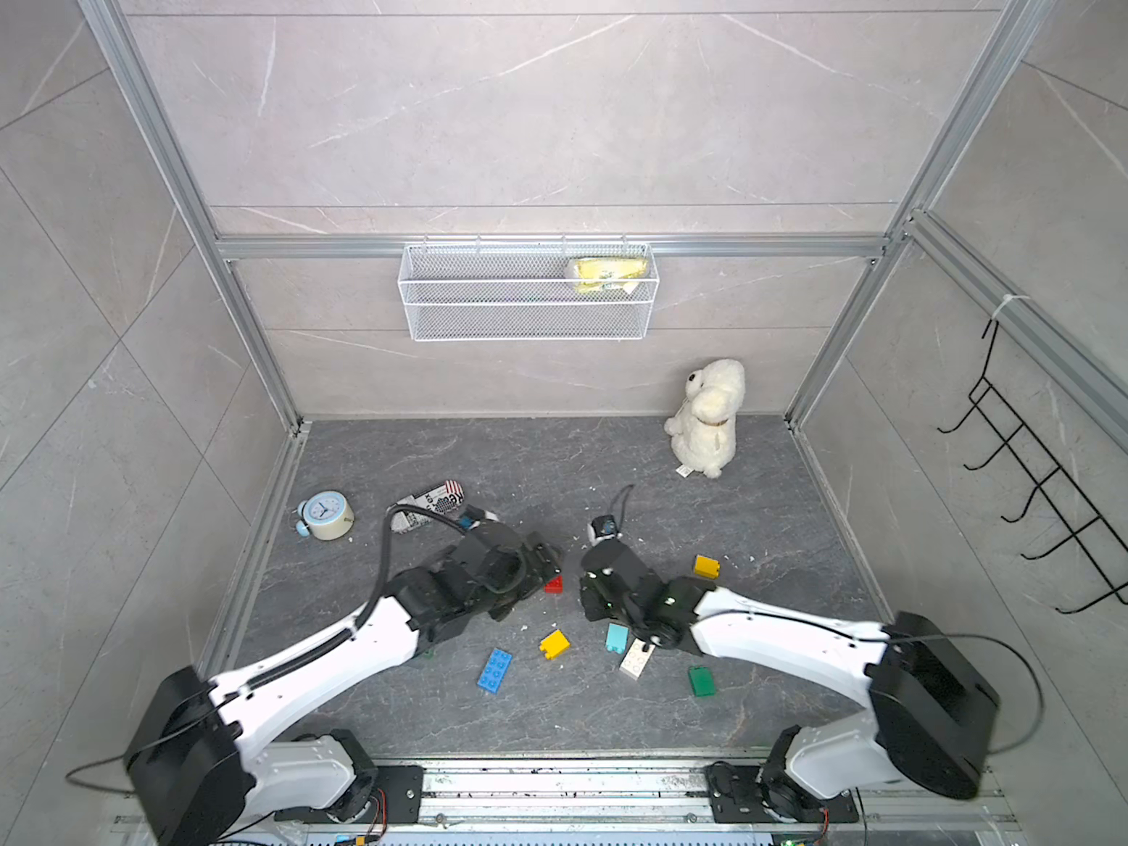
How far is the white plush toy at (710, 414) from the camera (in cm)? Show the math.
Real size ≈ 23.1 cm
Edge pixels: (685, 466), (734, 361)
Size in pixels = √((734 − 685)² + (466 − 361)²) = 116 px
Focal length ≈ 530 px
Distance = focal length × real size / size in pixels = 530 × 23.1 / 116 = 105.5 cm
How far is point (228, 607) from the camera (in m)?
0.994
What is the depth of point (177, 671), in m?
0.435
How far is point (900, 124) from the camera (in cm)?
80.9
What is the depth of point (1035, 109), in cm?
69.4
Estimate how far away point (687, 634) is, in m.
0.590
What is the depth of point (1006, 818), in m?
0.745
